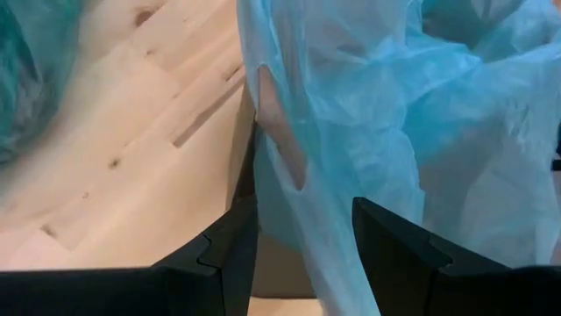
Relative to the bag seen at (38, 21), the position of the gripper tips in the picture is lower.
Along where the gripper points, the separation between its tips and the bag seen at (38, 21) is 18.4 cm.
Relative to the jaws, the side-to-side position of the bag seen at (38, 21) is 23.2 cm left.
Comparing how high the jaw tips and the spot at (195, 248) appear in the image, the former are higher.
